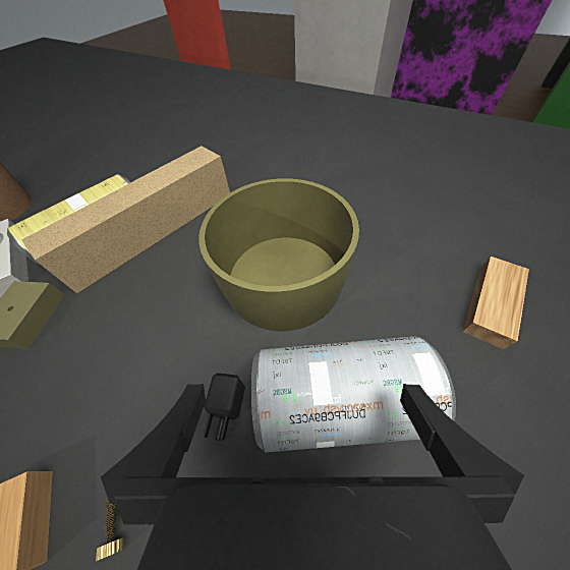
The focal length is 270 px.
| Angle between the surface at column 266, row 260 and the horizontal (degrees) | 0 deg |
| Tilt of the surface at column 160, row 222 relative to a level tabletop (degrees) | 90 deg |
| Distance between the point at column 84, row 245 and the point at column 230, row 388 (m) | 0.213 metres |
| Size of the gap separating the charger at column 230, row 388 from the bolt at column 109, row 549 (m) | 0.068 metres |
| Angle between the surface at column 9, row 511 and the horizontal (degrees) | 0 deg |
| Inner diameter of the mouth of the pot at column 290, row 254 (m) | 0.125 metres |
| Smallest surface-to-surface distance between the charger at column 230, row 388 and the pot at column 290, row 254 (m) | 0.051 metres |
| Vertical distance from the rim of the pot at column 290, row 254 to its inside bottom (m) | 0.073 metres |
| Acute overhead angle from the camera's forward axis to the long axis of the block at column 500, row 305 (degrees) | 37 deg |
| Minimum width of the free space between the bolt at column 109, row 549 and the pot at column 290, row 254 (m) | 0.151 metres |
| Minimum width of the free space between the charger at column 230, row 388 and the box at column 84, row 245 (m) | 0.193 metres |
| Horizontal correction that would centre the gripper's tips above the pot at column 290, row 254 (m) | 0.142 metres |
